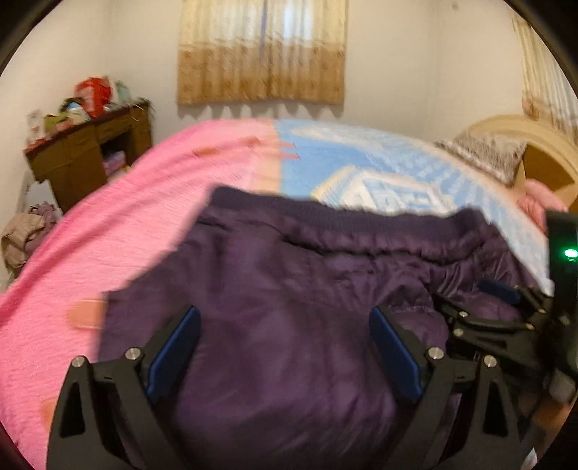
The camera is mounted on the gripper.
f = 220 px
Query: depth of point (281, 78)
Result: Approx. 1.496 m.
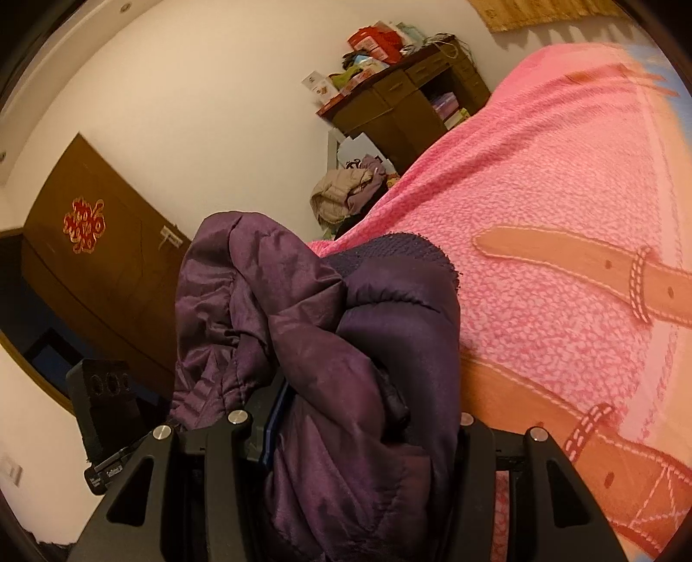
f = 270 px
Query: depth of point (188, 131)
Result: Approx. 1.049 m.
